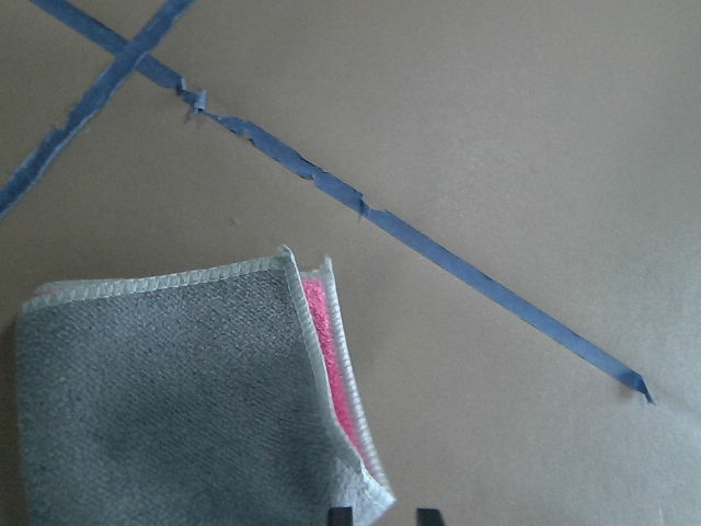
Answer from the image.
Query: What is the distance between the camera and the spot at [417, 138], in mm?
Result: Approx. 272 mm
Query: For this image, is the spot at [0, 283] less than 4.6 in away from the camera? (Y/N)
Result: N
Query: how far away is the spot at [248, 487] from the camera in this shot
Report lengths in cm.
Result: Approx. 20.6 cm
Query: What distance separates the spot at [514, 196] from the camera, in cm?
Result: Approx. 28.3 cm
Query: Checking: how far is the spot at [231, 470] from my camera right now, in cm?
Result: Approx. 20.6 cm
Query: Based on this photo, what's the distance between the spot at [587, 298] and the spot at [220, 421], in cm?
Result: Approx. 20.5 cm
